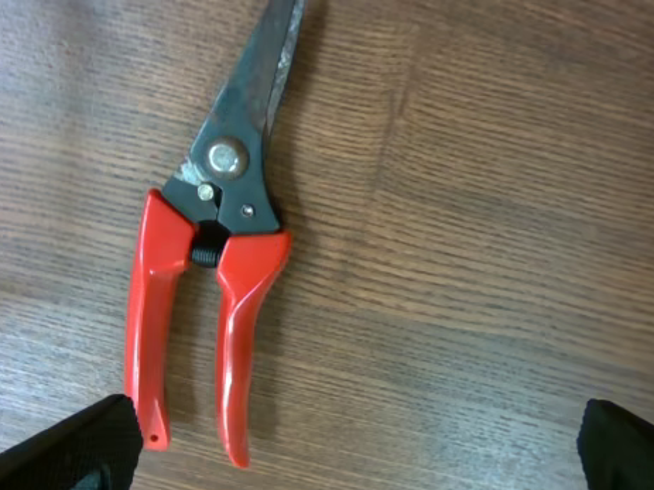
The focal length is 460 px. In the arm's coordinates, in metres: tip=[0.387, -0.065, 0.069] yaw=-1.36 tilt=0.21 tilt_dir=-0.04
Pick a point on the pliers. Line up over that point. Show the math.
Pliers: at (209, 226)
Spot straight below the gripper: (349, 297)
Gap right in the picture ≈ -0.048 m
Gap up in the picture ≈ 0.028 m
Picture right, in the arm's axes = (cos(yaw), sin(yaw)) = (cos(-1.36), sin(-1.36)) = (0.209, -0.978)
Picture up, in the arm's axes = (-sin(yaw), cos(yaw)) = (0.978, 0.209)
Move = gap right · picture right + gap up · picture up = -0.048 · (0.209, -0.978) + 0.028 · (0.978, 0.209) = (0.017, 0.053) m
Goal = tip + move = (0.387, -0.065) + (0.017, 0.053) = (0.404, -0.012) m
Length of the move = √(0.017² + 0.053²) = 0.056 m
Lined up before moving (within 0.02 m)? 0.056 ≥ 0.02, so no
